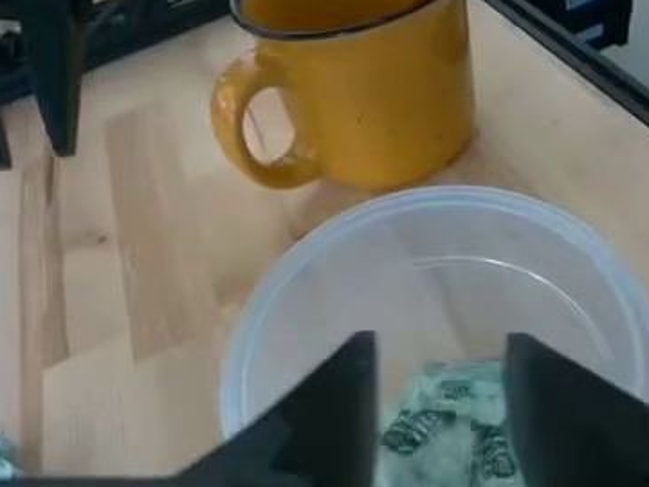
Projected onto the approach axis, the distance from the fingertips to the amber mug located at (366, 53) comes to 0.157 m.
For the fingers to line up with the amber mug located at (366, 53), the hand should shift 0.020 m left.
